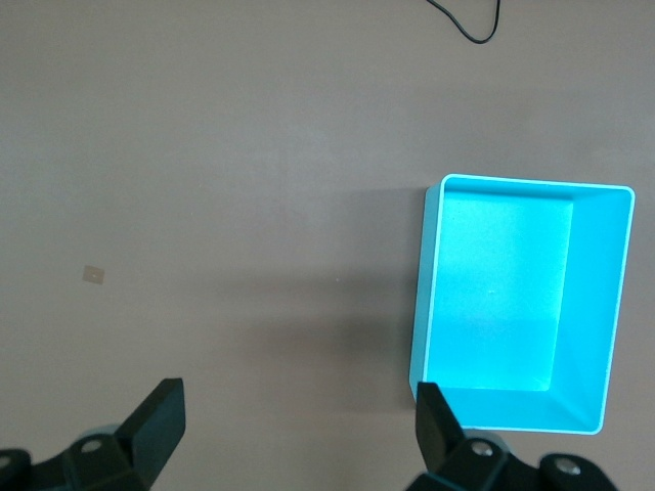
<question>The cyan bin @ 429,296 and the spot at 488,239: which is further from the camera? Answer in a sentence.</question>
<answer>Of the pair the cyan bin @ 429,296 and the spot at 488,239, the one farther out is the spot at 488,239.</answer>
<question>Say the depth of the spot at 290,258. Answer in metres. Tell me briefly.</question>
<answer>The spot at 290,258 is at a depth of 0.577 metres.</answer>
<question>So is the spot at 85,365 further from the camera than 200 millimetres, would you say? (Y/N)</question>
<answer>Y</answer>
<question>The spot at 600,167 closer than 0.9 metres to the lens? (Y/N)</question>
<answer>Y</answer>
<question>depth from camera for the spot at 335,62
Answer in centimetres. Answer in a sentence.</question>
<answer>From the lens, the spot at 335,62 is about 55.4 centimetres away.</answer>
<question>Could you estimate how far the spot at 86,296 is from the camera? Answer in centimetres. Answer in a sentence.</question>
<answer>In this image, the depth of the spot at 86,296 is roughly 57.4 centimetres.</answer>
